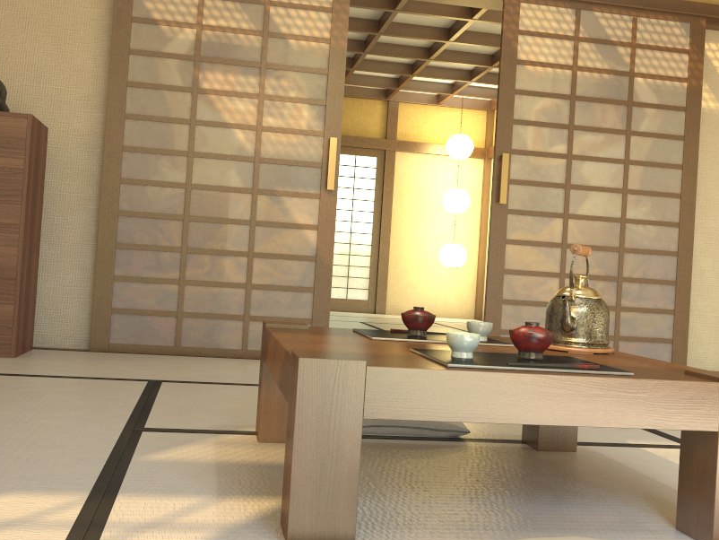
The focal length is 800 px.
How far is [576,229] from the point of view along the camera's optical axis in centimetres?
487

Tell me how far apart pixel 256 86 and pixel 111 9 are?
93 cm

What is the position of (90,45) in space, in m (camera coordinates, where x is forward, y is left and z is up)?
(4.43, 1.52, 1.27)

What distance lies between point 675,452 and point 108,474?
1.80m

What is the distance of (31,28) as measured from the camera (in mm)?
4369

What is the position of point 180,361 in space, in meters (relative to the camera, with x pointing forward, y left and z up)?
(4.11, 0.93, -0.48)

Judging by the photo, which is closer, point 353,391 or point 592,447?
point 353,391

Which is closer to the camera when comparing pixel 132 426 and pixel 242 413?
pixel 132 426

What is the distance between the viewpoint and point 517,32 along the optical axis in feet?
15.7

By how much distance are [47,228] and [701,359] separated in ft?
13.4

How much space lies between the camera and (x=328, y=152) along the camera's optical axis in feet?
15.0

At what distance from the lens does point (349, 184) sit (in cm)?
1073

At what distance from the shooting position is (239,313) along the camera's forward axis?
4.50 m

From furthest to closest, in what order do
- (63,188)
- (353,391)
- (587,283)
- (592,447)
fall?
1. (63,188)
2. (592,447)
3. (587,283)
4. (353,391)

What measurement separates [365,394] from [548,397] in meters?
0.37

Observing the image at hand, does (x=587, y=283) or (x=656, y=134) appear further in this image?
(x=656, y=134)

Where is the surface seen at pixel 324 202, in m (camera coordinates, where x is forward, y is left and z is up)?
(4.57, 0.20, 0.39)

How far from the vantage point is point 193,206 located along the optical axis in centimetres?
444

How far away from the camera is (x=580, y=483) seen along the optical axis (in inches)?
83.5

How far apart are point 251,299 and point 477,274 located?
6.90 meters

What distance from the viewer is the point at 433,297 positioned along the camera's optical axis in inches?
431

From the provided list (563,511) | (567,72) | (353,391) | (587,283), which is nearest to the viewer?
(353,391)

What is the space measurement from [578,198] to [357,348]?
3.35 meters
